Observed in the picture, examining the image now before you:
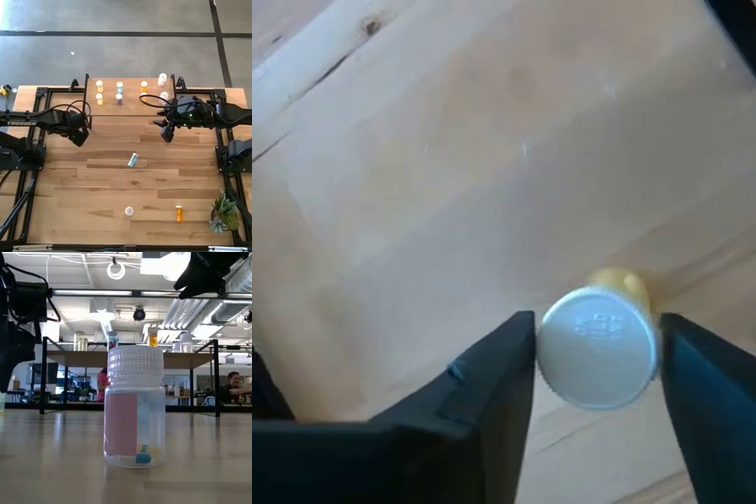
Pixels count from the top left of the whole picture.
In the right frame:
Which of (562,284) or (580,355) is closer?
(580,355)

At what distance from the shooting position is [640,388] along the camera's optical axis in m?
0.092

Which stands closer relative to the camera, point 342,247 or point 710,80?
point 710,80

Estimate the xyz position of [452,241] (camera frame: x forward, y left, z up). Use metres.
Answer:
(0.172, 0.018, 0.004)

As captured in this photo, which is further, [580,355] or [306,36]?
[306,36]

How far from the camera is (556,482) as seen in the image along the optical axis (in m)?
0.167

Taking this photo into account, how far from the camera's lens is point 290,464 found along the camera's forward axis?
0.037 m

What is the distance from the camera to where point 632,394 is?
0.092m

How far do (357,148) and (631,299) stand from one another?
0.130 meters

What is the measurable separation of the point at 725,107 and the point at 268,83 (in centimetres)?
17.4

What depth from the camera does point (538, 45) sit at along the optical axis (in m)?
0.156

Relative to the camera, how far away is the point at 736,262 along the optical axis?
14.0 centimetres

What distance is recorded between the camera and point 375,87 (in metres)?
0.177

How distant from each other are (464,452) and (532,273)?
11.4cm

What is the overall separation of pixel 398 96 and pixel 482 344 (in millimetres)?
121

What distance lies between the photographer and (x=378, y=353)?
0.611 feet

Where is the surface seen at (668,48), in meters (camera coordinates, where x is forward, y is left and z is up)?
(0.142, -0.053, 0.066)

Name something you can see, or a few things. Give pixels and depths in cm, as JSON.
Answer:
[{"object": "pale yellow bottle", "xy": [596, 349], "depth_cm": 9.4}]
